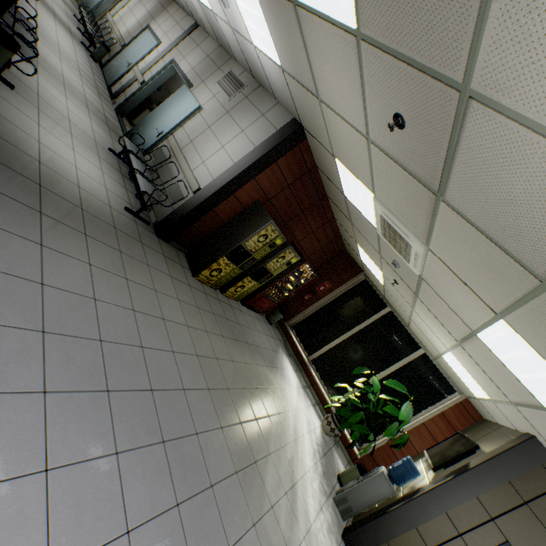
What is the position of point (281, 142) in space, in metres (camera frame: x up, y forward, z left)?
(2.28, 4.76, -0.14)

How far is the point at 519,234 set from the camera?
1.81 m

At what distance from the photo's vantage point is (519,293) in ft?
7.26

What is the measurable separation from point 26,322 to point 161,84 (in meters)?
8.05

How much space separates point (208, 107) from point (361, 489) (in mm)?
8095

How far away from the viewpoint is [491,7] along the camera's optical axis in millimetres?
1160

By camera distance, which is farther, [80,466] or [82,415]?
[82,415]

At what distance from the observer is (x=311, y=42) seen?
268 centimetres

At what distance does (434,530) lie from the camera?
4000mm

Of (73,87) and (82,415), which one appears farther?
(73,87)

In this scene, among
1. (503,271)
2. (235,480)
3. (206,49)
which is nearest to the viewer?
(503,271)

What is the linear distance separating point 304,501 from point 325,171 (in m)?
5.48

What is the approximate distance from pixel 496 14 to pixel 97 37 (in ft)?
43.3

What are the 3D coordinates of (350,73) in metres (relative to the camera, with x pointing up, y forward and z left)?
(1.77, 2.42, -0.68)

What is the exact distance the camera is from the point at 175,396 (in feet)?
9.94

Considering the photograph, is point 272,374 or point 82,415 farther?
point 272,374

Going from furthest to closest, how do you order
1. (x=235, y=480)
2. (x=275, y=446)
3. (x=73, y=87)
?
(x=73, y=87)
(x=275, y=446)
(x=235, y=480)

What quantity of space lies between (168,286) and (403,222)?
354cm

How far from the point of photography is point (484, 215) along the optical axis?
2006 mm

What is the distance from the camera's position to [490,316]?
2.89 meters

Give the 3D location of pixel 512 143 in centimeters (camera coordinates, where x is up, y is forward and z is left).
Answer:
(69, 146, -128)

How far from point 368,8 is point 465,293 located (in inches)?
110

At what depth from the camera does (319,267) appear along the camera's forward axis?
30.0ft
